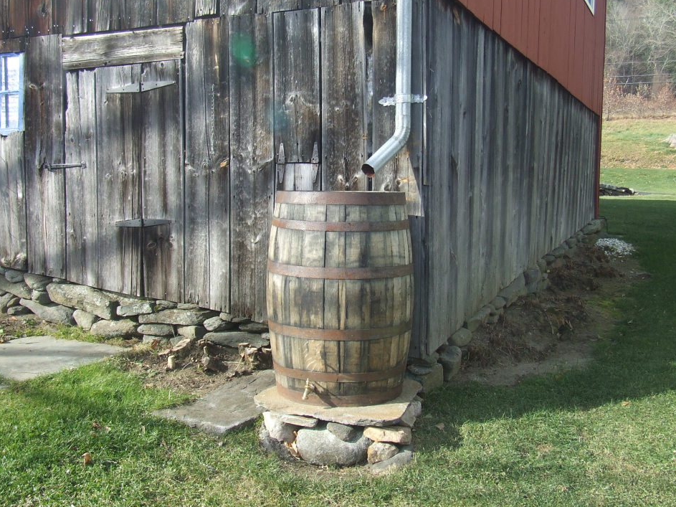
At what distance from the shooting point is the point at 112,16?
16.1 feet

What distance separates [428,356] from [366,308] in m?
0.94

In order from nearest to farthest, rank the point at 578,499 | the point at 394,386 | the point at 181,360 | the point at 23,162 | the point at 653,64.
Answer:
the point at 578,499, the point at 394,386, the point at 181,360, the point at 23,162, the point at 653,64

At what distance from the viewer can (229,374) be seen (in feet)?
14.6

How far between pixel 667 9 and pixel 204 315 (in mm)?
46910

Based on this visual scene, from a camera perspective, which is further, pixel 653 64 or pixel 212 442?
pixel 653 64

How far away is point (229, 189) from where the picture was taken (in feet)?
15.1

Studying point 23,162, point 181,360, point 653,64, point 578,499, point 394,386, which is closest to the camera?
point 578,499

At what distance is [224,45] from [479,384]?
290cm

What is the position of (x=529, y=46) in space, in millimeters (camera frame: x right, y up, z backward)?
(1872, 2020, -6556)

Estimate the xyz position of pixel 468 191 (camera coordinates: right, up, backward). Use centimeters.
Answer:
(96, 45, -492)

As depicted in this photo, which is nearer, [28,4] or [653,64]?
[28,4]

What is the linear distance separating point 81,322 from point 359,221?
2985 millimetres

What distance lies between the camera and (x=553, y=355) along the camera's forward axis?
219 inches

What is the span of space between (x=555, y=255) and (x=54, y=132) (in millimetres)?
6071

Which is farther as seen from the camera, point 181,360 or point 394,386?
point 181,360

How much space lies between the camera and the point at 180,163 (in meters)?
4.76

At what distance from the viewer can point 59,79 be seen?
5.19m

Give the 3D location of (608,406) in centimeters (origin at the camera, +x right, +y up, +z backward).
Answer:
(173, -98, -428)

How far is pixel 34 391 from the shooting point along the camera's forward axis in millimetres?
3995

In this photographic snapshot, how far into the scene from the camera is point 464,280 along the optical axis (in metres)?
4.88

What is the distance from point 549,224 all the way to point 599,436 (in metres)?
4.62

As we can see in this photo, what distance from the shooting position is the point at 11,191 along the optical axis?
558 centimetres
